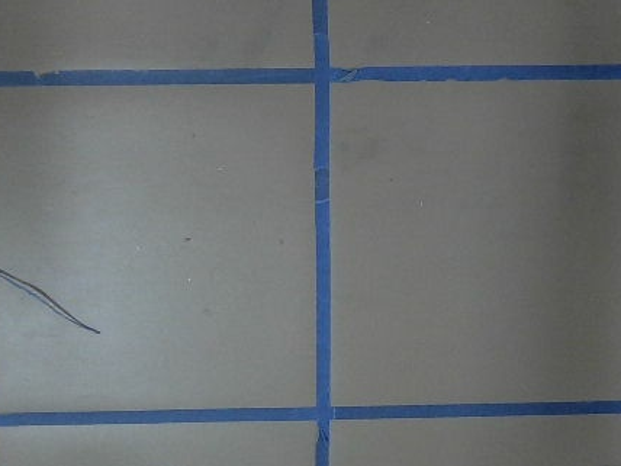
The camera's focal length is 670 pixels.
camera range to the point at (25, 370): 48.8 centimetres
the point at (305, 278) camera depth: 47.7 centimetres
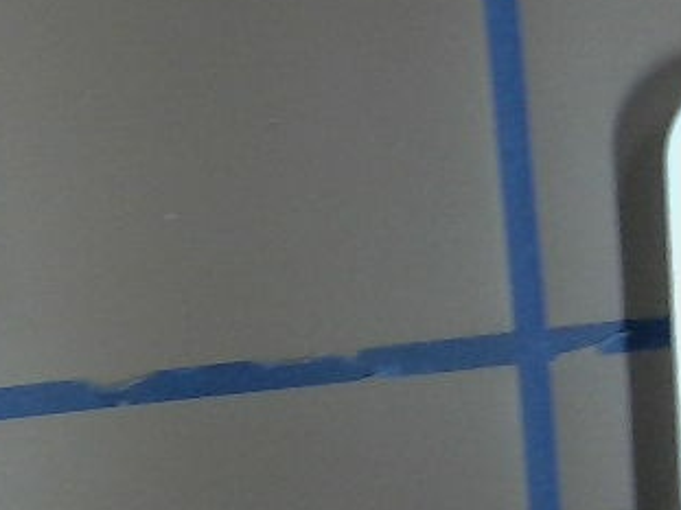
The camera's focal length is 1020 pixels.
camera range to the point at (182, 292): 30.3 centimetres
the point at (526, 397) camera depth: 31.9 centimetres
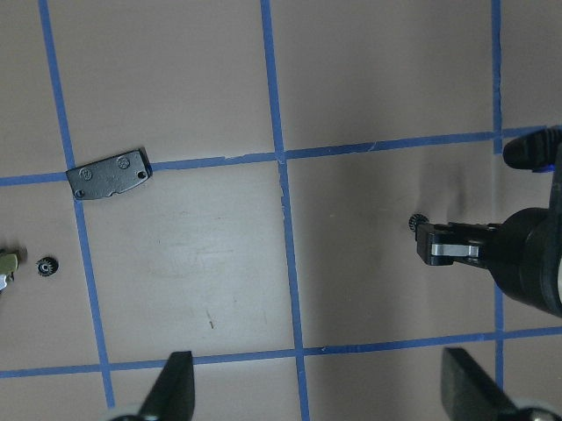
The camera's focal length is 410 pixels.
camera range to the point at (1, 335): 50.0 centimetres
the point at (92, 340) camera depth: 49.9 centimetres
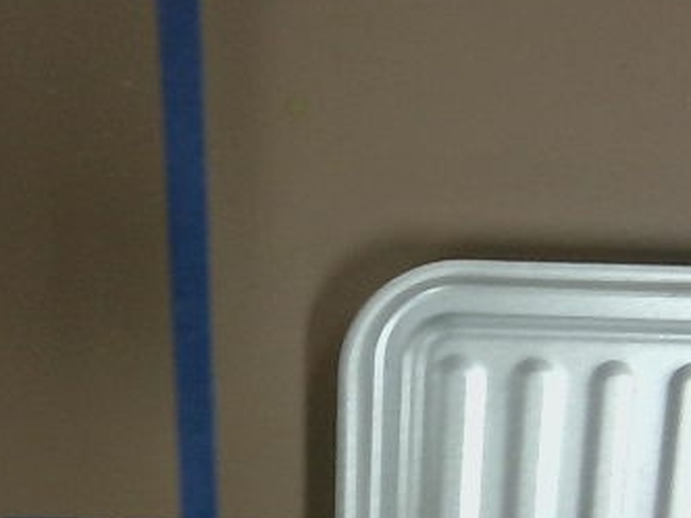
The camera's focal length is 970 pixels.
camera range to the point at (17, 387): 24.7 centimetres
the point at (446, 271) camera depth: 23.1 centimetres
